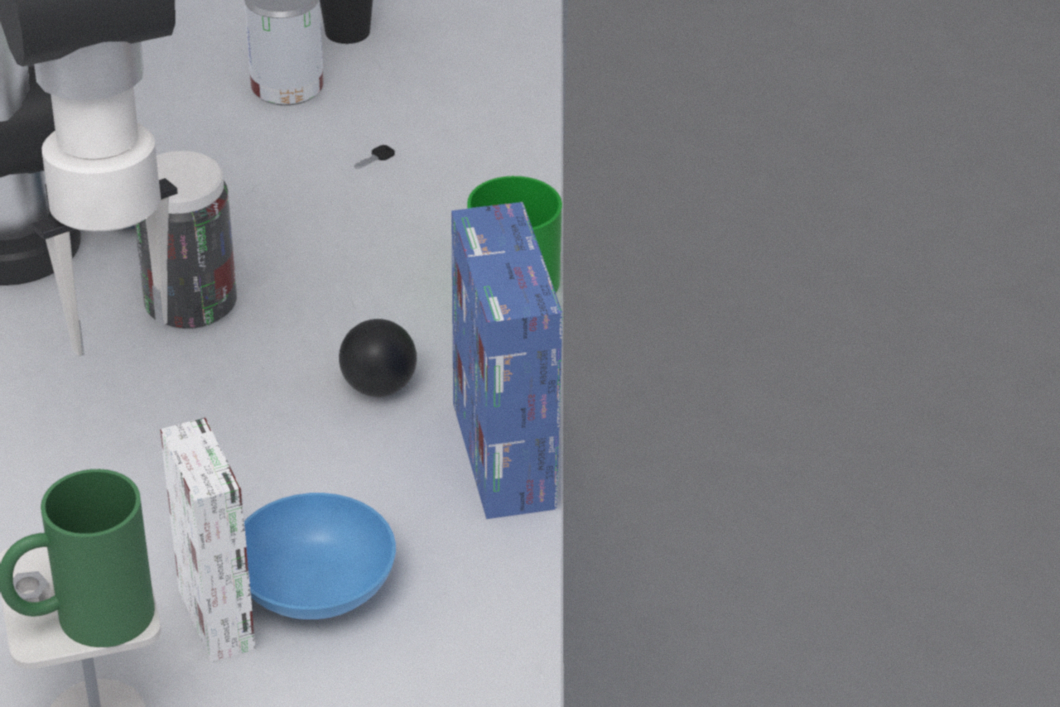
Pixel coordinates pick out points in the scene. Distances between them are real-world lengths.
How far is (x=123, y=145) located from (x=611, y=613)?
4.700 feet

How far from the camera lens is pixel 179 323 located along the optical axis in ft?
6.740

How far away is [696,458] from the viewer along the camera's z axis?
10.224 feet

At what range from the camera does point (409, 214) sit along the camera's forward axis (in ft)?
7.224

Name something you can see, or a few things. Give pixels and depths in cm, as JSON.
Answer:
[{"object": "box", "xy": [506, 359], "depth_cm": 177.7}, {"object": "can", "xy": [284, 50], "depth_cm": 229.5}]

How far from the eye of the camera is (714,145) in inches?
145.10

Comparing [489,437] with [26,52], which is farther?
[489,437]

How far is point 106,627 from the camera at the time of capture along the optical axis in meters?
1.572

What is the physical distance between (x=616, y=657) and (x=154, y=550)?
1087 mm

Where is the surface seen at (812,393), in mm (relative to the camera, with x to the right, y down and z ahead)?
(394, 56, 3222)

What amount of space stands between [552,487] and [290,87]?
64.0cm

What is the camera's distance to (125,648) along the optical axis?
5.218ft

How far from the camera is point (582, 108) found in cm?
376.0

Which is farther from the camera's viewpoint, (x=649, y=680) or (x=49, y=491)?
(x=649, y=680)

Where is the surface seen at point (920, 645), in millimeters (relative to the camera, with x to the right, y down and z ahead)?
(482, 361, 2858)

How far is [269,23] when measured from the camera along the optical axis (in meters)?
2.276

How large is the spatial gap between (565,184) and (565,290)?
268mm

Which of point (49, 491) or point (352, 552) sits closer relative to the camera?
point (49, 491)
